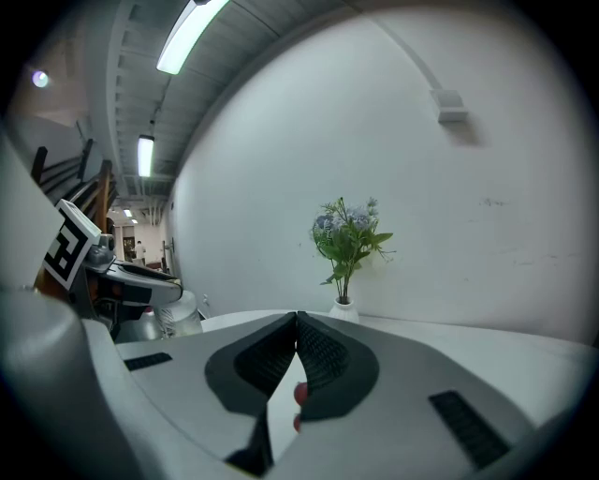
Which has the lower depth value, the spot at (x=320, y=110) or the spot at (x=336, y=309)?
spot at (x=336, y=309)
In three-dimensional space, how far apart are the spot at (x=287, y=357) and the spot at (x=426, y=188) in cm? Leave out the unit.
41
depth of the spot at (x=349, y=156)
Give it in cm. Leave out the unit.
36
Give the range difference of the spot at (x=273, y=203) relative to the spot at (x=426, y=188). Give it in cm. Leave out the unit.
29
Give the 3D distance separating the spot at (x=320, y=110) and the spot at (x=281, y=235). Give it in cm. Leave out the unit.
49
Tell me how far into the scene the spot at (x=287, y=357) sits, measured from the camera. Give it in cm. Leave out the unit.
9
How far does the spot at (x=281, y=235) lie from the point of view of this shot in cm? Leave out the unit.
54
